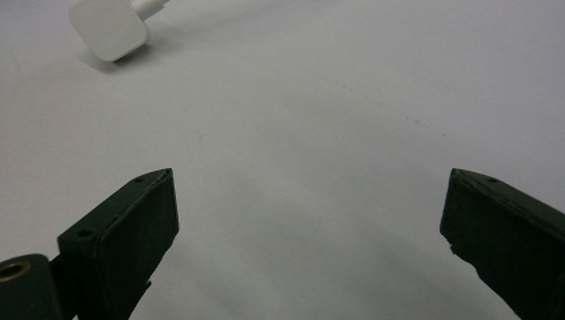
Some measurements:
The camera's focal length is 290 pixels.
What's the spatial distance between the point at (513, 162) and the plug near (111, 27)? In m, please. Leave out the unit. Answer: 0.235
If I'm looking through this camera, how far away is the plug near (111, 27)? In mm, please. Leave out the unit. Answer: 177
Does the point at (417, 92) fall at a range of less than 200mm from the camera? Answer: Yes
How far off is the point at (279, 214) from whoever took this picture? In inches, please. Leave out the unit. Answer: 5.0
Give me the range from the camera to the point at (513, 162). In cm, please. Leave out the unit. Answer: 13.8
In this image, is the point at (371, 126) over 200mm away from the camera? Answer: No
